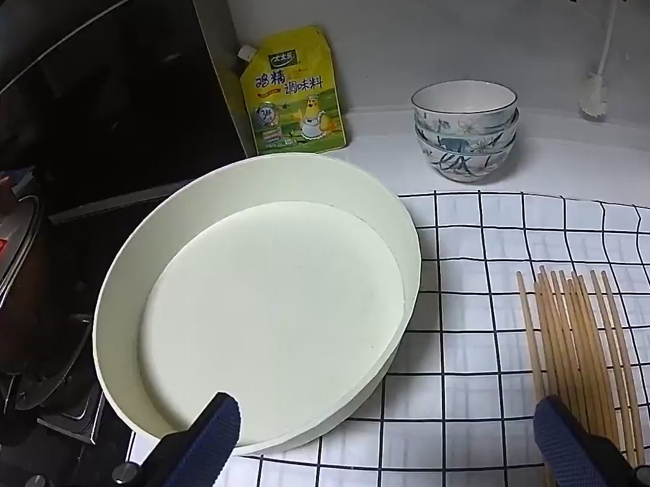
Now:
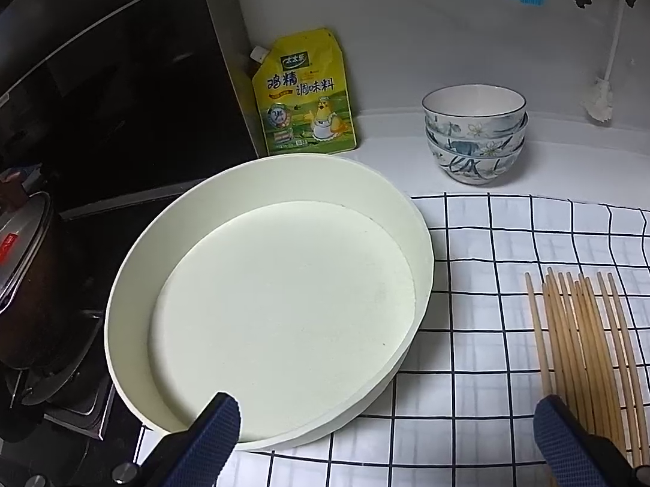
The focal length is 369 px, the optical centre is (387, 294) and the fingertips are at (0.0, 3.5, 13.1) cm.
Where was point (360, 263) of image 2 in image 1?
[348, 263]
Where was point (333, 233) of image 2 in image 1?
[321, 233]
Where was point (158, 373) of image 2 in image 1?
[147, 377]
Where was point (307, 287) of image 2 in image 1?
[295, 289]
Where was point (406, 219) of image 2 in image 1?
[395, 218]
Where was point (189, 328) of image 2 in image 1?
[177, 331]
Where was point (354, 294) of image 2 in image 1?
[342, 295]
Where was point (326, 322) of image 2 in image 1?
[314, 324]
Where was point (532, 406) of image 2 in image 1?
[528, 407]
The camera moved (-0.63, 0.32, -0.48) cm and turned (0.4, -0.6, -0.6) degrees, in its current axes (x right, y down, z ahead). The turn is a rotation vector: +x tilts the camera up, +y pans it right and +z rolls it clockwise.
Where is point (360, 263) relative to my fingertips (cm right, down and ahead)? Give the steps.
In image 1: (348, 263)
Lens distortion: small
Without the rotation = (348, 263) rotated by (-0.4, 0.6, 0.6) degrees = (352, 265)
Parallax in x = 352 - 360 = -8 px, too small to triangulate
Depth by eye: about 34.0 cm
Right of the camera = (x - centre x) * depth / focal length = (360 - 387) * 34.0 / 369 = -2.5 cm
Down from the camera = (y - centre y) * depth / focal length = (263 - 294) * 34.0 / 369 = -2.9 cm
From the fingertips = (right, down, depth) - fingertips = (-2.5, -2.9, 34.0) - (0.0, 3.5, 13.1) = (-2.5, -6.4, 20.9) cm
Is that point where the fingertips would close? no
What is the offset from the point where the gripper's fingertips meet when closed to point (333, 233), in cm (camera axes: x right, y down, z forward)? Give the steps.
In image 1: (321, 233)
Lens distortion: small
Without the rotation = (321, 233) rotated by (-0.4, 0.6, 0.6) degrees = (326, 235)
Parallax in x = 326 - 333 = -7 px, too small to triangulate
Depth by eye: about 36.2 cm
Right of the camera: about -5.4 cm
Down from the camera: about -6.1 cm
From the fingertips = (right, down, depth) - fingertips = (-5.4, -6.1, 36.2) - (0.0, 3.5, 13.1) = (-5.4, -9.6, 23.1) cm
Is that point where the fingertips would close? no
